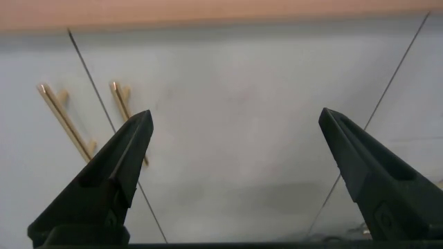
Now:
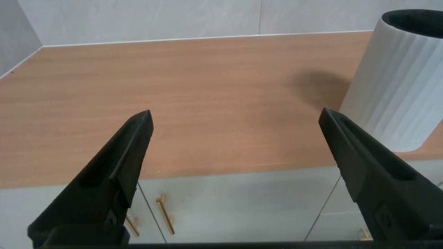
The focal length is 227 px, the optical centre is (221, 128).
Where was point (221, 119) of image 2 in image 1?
out of view
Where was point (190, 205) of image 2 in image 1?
[165, 86]
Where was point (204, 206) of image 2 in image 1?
[188, 91]
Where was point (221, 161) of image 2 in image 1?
out of view
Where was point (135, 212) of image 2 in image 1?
[75, 97]
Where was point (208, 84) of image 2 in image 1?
out of view
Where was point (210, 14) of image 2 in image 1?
out of view
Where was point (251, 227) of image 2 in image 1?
[261, 156]
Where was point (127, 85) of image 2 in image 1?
out of view
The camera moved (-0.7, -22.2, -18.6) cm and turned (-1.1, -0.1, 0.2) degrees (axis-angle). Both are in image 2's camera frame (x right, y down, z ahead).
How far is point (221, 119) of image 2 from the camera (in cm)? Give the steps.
In image 1: out of view, so can't triangulate
Depth by eye: about 48.8 cm
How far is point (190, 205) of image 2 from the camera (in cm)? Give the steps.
In image 1: (165, 86)
Lens distortion: small
Corrected for the turn = (165, 86) rotated by (1.1, 0.1, -0.2) degrees = (165, 82)
Parallax in y = 82 - 205 = -123 px
Pixels from centre = 82 - 128 = -46 px
Depth = (focal length * move down - pixels from centre * move ahead) / parallax = (227 * (-22.2) - (-46) * (-18.6)) / (-123) = (-5039.4 - 855.6) / (-123) = -5895 / (-123) = 47.9 cm
